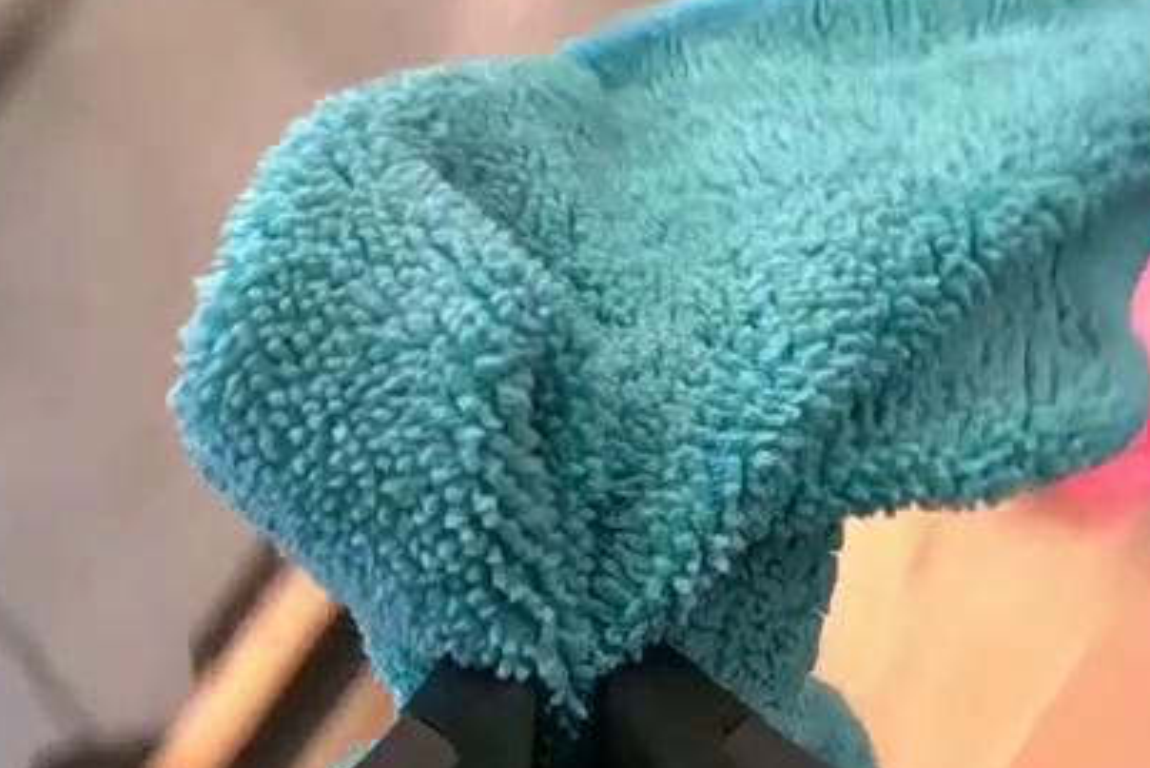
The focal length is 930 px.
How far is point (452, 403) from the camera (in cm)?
8.7
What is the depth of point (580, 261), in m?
0.10
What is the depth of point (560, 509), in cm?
8.9
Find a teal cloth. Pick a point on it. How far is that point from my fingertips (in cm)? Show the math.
Where the fingertips would meet: at (553, 646), depth: about 11.0 cm
Teal cloth: at (669, 289), depth: about 10.1 cm
Ahead = object depth - fingertip depth = 10.1 - 11.0 = -0.9 cm
Right of the fingertips: about 1.2 cm
Down from the fingertips: about -4.0 cm
Straight-line distance = sqrt(ahead^2 + right^2 + down^2) = sqrt((-0.9)^2 + 1.2^2 + (-4.0)^2) = 4.3 cm
